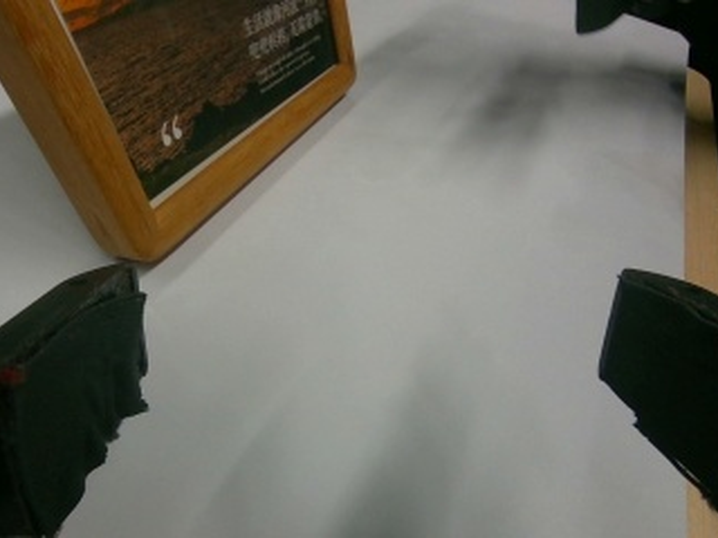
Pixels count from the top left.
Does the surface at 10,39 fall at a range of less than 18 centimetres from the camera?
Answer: yes
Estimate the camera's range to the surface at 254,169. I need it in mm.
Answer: It's 199 millimetres away.
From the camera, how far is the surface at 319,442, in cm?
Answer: 13.8 centimetres or so.
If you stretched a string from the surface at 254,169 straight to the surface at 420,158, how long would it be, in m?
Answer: About 0.088 metres, straight-line.
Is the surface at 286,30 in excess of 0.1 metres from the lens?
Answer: yes
